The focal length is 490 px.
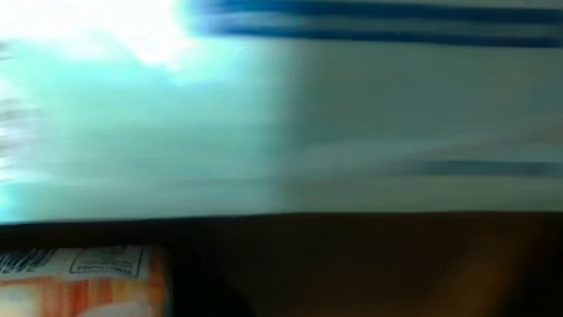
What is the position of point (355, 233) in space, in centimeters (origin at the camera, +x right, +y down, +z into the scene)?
(1.4, 1.5, 10.2)

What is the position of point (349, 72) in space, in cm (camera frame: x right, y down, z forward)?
(1.1, -1.5, 8.7)

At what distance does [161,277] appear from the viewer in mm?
78

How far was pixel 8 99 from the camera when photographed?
0.246 feet

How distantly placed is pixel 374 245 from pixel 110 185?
5.5 centimetres

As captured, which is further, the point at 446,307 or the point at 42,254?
the point at 446,307

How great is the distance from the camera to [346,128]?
0.091m

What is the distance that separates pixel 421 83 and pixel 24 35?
6.8cm

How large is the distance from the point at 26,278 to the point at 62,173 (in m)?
0.018

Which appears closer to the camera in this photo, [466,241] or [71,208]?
[71,208]

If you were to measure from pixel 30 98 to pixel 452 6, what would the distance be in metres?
0.073

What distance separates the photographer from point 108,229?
8.9cm

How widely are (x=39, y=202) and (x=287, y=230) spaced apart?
0.155 ft

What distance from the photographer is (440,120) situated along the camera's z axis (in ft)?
0.310

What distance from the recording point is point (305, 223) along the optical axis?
99mm

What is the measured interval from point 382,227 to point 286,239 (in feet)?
0.065

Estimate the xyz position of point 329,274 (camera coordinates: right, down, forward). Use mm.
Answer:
(9, 24, 103)

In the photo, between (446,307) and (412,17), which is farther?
(446,307)

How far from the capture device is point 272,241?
3.86 inches

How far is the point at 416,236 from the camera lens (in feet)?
0.345

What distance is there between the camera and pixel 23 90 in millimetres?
75
